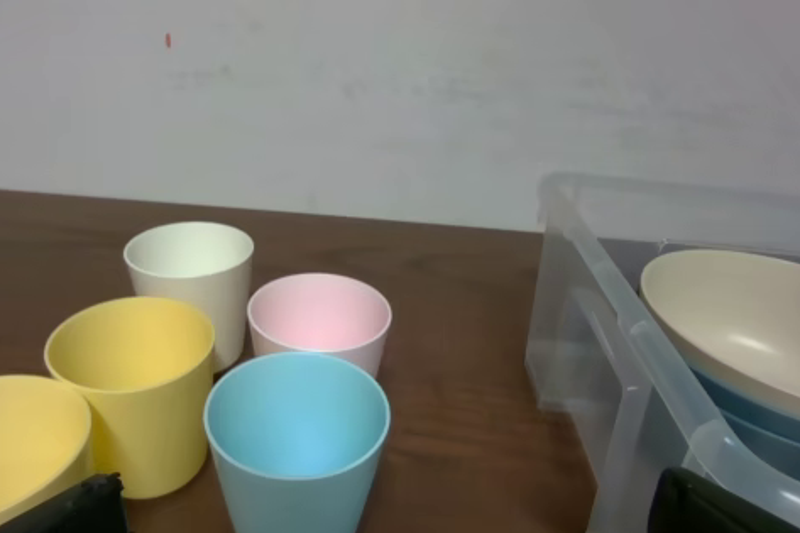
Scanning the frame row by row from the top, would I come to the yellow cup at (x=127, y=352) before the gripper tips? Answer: yes
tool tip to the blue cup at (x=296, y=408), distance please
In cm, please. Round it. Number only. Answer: 18
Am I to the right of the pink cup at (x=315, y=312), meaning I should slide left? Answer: yes
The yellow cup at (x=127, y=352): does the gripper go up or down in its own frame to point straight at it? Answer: down
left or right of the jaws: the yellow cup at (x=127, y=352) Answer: left
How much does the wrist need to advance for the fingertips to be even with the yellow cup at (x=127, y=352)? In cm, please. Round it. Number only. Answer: 18
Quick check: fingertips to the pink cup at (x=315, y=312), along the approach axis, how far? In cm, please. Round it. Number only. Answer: 23
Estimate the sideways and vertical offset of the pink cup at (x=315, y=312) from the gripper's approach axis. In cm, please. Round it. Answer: left 4, then down 8
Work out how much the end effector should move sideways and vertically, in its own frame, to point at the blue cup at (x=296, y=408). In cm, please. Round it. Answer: left 4, then down 9
